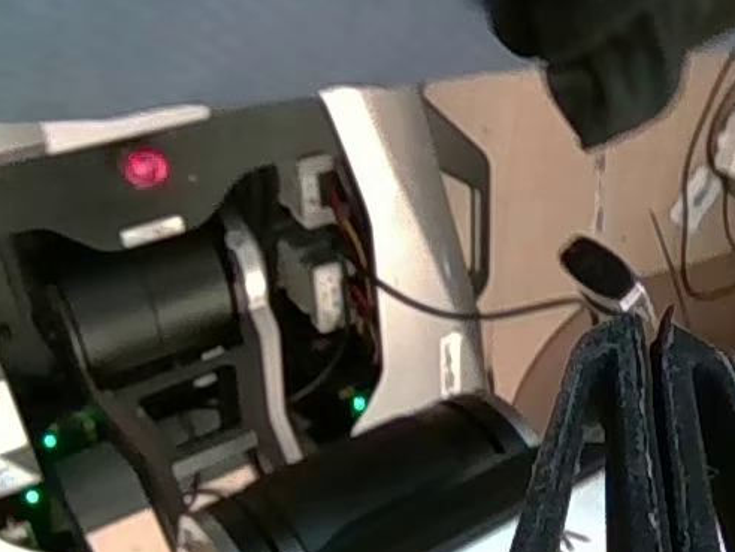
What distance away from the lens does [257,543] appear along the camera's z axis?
46.2 centimetres

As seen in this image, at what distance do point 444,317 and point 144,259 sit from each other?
0.255m

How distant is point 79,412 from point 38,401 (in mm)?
53

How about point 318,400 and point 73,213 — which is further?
point 318,400

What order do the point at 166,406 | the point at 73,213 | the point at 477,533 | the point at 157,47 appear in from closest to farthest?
1. the point at 157,47
2. the point at 477,533
3. the point at 73,213
4. the point at 166,406

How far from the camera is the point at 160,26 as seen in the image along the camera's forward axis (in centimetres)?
31.1

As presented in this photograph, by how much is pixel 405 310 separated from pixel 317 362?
4.41 inches

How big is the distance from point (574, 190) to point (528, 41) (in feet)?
2.908

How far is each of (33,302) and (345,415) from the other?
0.283 m

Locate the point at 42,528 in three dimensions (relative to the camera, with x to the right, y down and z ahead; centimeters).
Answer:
(-24.3, 19.6, 79.4)

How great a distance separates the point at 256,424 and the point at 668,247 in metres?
0.782

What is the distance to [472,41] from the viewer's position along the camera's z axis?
37.0cm

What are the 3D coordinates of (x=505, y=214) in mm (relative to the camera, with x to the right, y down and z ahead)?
(168, -72, 1167)

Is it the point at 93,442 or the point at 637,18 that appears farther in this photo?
the point at 93,442

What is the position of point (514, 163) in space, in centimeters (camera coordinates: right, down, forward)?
(17.4, -12.9, 113.9)

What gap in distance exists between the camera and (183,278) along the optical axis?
0.768 meters

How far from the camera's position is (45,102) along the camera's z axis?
0.325m

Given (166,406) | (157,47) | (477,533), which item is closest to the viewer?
(157,47)

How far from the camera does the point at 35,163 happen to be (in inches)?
25.19

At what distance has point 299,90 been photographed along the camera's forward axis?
1.204 feet

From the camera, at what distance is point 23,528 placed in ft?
2.523

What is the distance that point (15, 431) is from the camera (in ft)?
2.461

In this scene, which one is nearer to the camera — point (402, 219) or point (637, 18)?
point (637, 18)
